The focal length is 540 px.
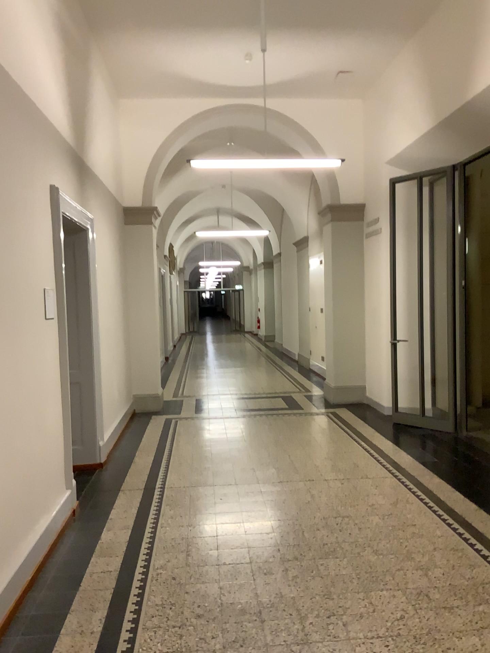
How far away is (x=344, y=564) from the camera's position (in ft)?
10.7

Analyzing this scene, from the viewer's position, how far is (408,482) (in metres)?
4.55

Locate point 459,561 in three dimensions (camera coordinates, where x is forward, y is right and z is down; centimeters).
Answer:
(325, 130, 146)

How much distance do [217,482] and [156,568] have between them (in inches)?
58.4

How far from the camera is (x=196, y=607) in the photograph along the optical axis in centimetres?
284

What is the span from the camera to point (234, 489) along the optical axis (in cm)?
450

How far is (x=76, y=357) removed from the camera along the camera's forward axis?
466 centimetres

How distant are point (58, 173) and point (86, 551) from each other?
107 inches

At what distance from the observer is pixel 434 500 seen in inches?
165

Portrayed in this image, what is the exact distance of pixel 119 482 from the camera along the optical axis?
4.77 meters

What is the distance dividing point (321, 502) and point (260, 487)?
59 cm

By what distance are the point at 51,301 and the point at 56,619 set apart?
1902mm

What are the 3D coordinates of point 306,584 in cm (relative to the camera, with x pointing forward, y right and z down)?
(304, 35, 149)

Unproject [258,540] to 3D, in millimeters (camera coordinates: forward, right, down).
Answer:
(3574, 92, 1467)

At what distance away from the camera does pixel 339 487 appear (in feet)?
14.7

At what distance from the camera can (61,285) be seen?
390 centimetres
